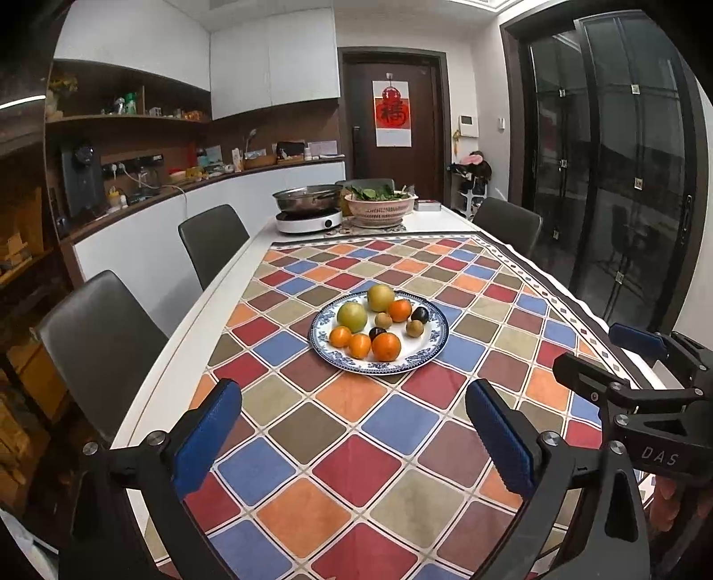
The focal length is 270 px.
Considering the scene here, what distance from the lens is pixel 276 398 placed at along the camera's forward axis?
331 mm

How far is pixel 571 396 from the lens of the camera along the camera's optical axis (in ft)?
0.903

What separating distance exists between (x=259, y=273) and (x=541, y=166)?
1985 millimetres

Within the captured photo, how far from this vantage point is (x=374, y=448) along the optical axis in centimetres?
26.5

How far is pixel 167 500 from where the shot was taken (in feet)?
0.137

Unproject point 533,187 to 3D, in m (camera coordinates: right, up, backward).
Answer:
(1.347, 0.868, -1.600)

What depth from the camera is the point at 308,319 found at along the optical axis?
0.487 meters

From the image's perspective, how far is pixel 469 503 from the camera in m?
0.193

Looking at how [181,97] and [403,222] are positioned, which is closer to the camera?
[403,222]

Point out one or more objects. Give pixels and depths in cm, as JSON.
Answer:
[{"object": "steel pot", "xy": [307, 203], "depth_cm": 88.4}, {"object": "blue-and-white plate", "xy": [435, 353], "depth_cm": 36.7}]

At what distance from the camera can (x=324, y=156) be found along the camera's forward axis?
6.624 feet

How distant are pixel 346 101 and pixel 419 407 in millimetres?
2584

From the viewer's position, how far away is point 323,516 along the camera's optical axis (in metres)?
0.199

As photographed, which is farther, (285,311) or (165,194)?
(165,194)

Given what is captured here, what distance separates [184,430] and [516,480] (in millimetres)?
107

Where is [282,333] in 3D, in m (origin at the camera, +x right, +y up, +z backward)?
(-0.120, -0.052, -0.453)

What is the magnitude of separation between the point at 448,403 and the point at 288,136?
234.1 cm

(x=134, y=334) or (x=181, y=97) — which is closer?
(x=134, y=334)
